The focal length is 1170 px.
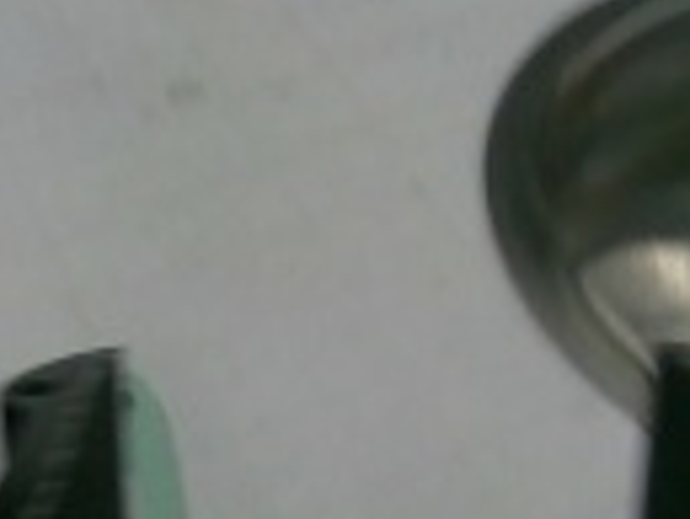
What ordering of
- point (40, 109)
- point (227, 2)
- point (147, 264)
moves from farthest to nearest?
point (227, 2) > point (40, 109) > point (147, 264)

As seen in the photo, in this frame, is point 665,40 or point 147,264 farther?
point 665,40

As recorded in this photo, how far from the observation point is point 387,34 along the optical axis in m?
0.265

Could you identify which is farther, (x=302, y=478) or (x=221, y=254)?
(x=221, y=254)

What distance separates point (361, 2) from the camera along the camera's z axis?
0.273 meters

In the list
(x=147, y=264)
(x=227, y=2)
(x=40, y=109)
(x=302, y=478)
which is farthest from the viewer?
(x=227, y=2)

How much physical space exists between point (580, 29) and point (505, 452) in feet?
0.358

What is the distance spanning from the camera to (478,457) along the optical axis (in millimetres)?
193

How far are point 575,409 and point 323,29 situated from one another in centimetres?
11.1

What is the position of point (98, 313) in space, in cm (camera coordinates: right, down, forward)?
(-4.6, 1.0, 21.4)

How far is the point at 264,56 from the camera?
0.260m

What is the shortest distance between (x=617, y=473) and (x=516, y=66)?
101 millimetres

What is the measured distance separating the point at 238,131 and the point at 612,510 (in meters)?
0.110

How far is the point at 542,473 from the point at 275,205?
0.249 ft

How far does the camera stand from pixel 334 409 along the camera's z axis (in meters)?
0.200

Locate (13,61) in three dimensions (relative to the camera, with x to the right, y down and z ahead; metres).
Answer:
(-0.074, -0.043, 0.259)

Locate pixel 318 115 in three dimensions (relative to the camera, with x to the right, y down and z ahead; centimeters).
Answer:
(-0.6, -2.9, 24.7)

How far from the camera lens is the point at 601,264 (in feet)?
0.700

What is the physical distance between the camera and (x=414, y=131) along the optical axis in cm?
24.4

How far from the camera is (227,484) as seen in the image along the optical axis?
0.190m

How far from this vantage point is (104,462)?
0.095 m
